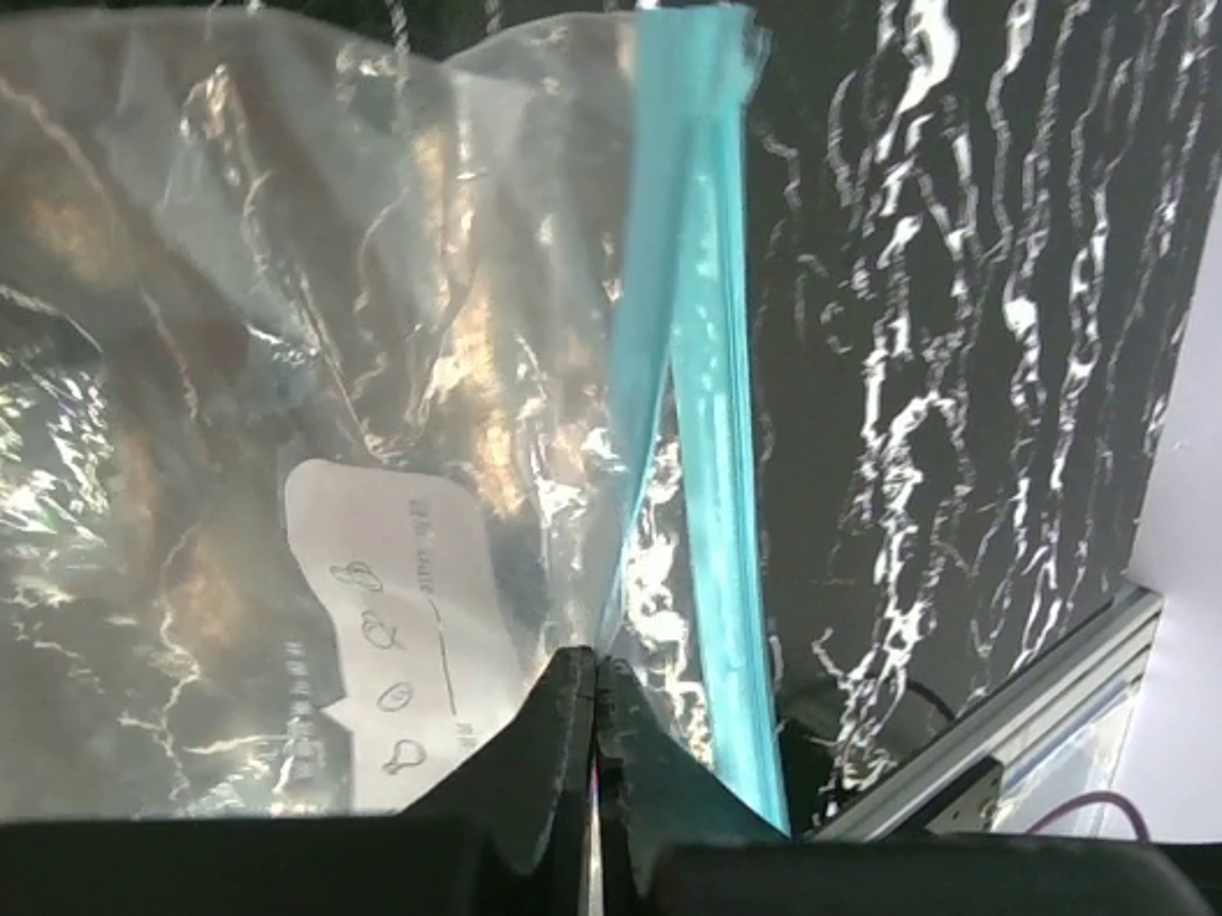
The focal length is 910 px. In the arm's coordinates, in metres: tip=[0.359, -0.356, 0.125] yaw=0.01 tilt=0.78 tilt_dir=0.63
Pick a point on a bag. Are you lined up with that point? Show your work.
Bag: pixel (272, 321)
Going straight down, the gripper lands at: (322, 481)
Gap right in the picture ≈ -0.008 m
Gap up in the picture ≈ 0.041 m
Picture right, in the arm's axes = (cos(yaw), sin(yaw)) = (cos(0.01), sin(0.01)) = (1.000, 0.010)
Picture up, in the arm's axes = (-sin(yaw), cos(yaw)) = (-0.010, 1.000)
Move = gap right * picture right + gap up * picture up = -0.008 * (1.000, 0.010) + 0.041 * (-0.010, 1.000) = (-0.008, 0.041) m
New position = tip + move = (0.359, -0.356) + (-0.008, 0.041) = (0.351, -0.315) m
Length of the move = sqrt((-0.008)^2 + 0.041^2) = 0.042 m
Lined up (within 0.02 m)? 0.042 >= 0.02, so no
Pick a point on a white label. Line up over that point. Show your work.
White label: pixel (390, 553)
Going straight down, the gripper lands at: (322, 481)
Gap right in the picture ≈ 0.017 m
Gap up in the picture ≈ -0.024 m
Picture right, in the arm's axes = (cos(yaw), sin(yaw)) = (cos(0.01), sin(0.01)) = (1.000, 0.010)
Picture up, in the arm's axes = (-sin(yaw), cos(yaw)) = (-0.010, 1.000)
Move = gap right * picture right + gap up * picture up = 0.017 * (1.000, 0.010) + (-0.024) * (-0.010, 1.000) = (0.017, -0.024) m
New position = tip + move = (0.359, -0.356) + (0.017, -0.024) = (0.376, -0.380) m
Length of the move = sqrt(0.017^2 + (-0.024)^2) = 0.029 m
Lined up before moving (within 0.02 m)? 0.029 >= 0.02, so no
